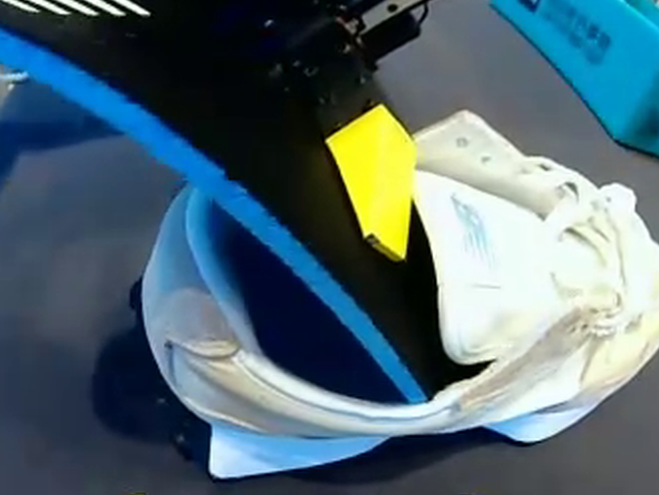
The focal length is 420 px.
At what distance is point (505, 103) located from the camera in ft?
1.217

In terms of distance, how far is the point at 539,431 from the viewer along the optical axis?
0.175m

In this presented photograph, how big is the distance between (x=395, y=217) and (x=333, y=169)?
2.1 centimetres

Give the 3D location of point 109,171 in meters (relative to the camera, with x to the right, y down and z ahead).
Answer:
(-0.154, -0.062, 0.271)

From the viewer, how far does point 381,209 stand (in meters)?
0.111

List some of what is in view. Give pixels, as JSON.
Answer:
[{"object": "insole", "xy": [139, 41]}, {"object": "shoe", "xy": [547, 289]}]

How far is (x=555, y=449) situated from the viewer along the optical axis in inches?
7.12

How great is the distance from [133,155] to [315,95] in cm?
20.4

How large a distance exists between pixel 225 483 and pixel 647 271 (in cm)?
21.4

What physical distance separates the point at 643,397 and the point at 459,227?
0.673ft

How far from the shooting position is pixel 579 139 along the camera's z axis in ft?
1.179

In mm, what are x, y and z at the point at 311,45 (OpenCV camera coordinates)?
(-5, -75, 143)

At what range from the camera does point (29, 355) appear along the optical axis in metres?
0.185

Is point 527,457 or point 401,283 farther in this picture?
point 527,457

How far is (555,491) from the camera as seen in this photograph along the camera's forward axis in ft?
0.548

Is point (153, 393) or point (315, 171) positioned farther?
point (153, 393)

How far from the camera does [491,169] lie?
14.8 cm

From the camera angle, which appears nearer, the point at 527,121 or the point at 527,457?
the point at 527,457
